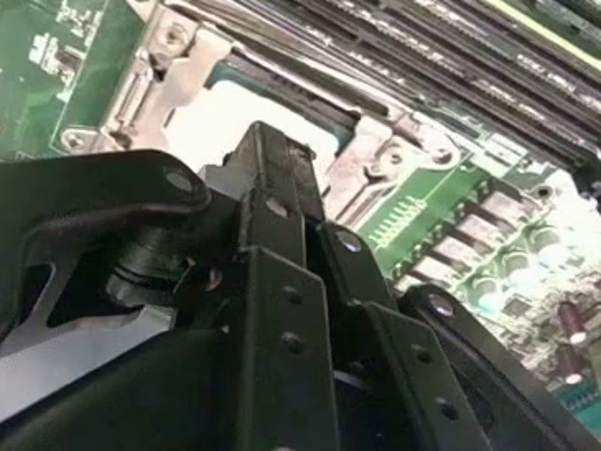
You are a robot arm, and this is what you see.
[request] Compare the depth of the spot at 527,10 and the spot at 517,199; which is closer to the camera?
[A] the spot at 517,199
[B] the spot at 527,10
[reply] B
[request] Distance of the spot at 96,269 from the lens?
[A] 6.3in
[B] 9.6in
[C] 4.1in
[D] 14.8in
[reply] C
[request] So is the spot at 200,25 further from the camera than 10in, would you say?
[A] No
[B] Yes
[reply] A
